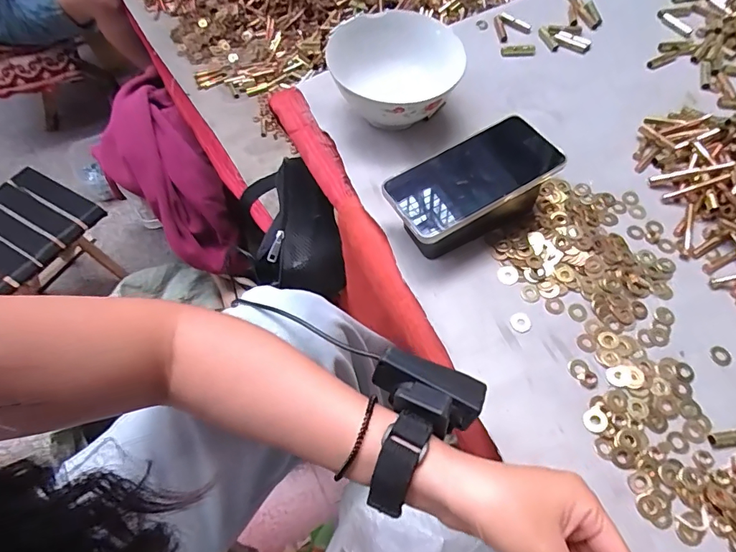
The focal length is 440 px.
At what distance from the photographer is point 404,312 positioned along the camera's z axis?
1.379 feet

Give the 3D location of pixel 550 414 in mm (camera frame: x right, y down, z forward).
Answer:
(146, 111, 356)

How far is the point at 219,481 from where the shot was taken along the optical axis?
357mm

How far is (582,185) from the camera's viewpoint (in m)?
0.470

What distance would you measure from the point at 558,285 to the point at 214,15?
914 millimetres

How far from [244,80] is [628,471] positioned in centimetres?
87.8

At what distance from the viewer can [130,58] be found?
1322 millimetres

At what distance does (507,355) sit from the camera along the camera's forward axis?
383 millimetres

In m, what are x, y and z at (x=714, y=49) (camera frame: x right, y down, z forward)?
(0.437, -0.286, 0.562)

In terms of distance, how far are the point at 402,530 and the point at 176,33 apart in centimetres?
101.8

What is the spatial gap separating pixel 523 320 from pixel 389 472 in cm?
21.0

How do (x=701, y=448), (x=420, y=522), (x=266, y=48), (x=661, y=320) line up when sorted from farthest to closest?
(x=266, y=48)
(x=420, y=522)
(x=661, y=320)
(x=701, y=448)

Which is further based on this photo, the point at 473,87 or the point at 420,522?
the point at 473,87

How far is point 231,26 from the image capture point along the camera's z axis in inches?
37.11

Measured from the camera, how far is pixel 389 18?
48.6cm

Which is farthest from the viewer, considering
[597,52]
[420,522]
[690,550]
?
[597,52]

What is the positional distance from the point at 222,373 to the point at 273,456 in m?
0.122

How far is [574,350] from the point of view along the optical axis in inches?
15.16

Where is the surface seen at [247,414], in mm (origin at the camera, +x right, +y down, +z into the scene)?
(-75, 86, 278)

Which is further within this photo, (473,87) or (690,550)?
(473,87)

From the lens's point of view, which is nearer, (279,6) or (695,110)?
(695,110)

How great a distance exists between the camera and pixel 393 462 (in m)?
0.251

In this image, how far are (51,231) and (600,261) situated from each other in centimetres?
102.8
